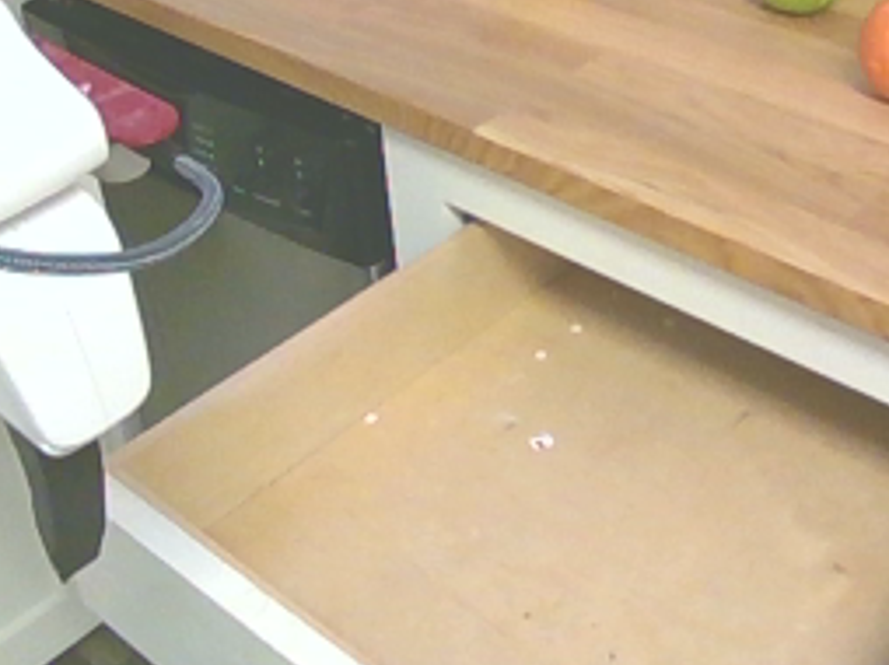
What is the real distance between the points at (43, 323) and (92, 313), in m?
0.01
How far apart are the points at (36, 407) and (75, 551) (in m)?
0.12
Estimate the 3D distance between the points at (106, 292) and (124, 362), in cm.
2.5
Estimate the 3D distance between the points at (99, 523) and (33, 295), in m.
0.15
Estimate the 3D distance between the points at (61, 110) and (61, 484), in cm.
15.1
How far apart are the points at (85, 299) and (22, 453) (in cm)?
9.2
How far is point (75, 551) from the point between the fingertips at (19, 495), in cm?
4.8
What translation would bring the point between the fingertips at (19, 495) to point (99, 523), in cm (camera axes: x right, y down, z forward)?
4.2, 0.4, -2.8
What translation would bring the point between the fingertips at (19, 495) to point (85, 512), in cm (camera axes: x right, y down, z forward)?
4.0, -0.2, -3.8
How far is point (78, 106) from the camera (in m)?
0.40
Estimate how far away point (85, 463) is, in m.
0.48
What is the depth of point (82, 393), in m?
0.41
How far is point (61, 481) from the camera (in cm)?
47.1
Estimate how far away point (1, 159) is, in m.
0.38
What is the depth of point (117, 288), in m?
0.41
